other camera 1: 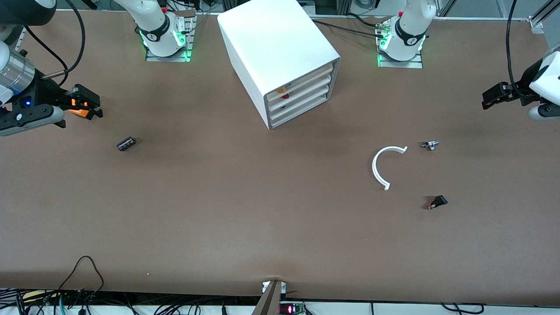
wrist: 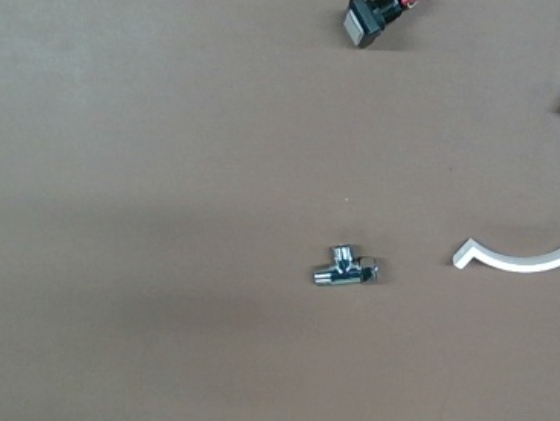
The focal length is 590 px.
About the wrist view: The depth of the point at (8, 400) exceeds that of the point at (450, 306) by 112 millimeters.
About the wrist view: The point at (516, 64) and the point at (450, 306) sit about 227 millimeters from each other.
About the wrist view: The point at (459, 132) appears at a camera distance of 521 millimeters.
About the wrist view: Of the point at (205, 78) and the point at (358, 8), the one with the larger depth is the point at (205, 78).
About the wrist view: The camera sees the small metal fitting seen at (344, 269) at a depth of 546 millimeters.
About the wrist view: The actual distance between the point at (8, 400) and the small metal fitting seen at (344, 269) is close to 396 millimeters.
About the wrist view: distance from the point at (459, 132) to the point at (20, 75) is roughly 416 millimeters
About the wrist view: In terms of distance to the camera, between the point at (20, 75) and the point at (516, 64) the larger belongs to the point at (20, 75).
